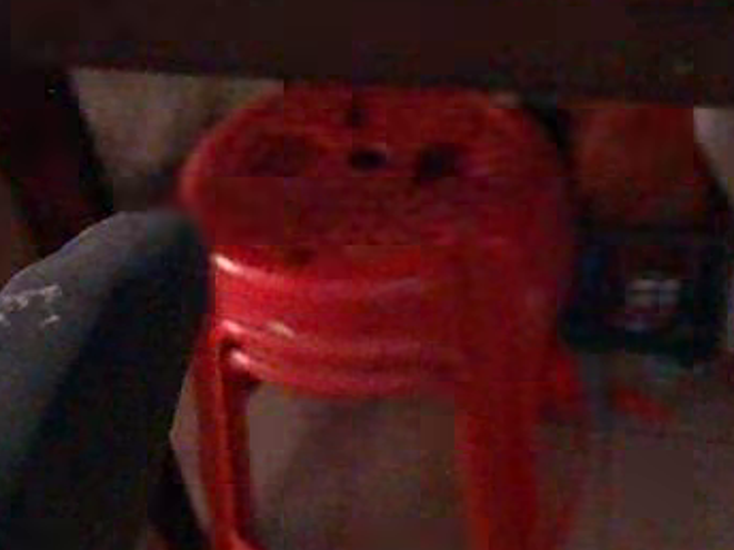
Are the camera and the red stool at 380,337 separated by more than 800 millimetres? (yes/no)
No

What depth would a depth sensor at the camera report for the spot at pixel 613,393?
Approximately 968 millimetres

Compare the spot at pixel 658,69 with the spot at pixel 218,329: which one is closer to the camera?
The spot at pixel 658,69

